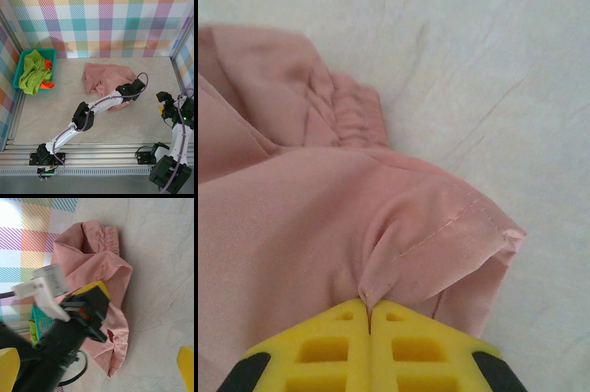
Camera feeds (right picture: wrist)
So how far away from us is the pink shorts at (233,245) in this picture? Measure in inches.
I'd estimate 3.5 in.
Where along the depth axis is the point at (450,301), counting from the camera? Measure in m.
0.109 m, roughly.
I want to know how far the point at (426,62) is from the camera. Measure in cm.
Roughly 18.7 cm from the viewpoint.
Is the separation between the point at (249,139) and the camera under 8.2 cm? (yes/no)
no
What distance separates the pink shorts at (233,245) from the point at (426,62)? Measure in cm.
Around 14.9 cm.
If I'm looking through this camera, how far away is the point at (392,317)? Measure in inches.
The point at (392,317) sits about 3.2 in away.
